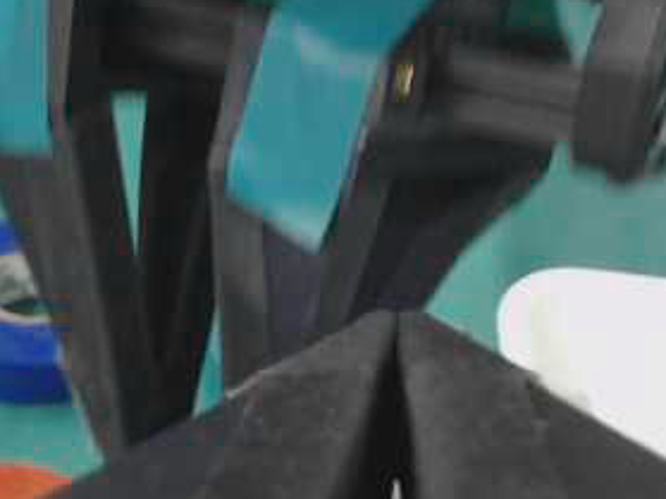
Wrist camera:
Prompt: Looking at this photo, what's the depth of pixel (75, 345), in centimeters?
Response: 21.1 cm

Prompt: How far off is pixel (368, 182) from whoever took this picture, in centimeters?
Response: 19.1 cm

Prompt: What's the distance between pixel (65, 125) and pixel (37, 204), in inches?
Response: 0.5 in

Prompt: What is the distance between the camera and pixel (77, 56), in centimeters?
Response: 20.3 cm

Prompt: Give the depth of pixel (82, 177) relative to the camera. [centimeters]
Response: 20.4 cm

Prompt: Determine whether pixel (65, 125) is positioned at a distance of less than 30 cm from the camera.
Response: yes

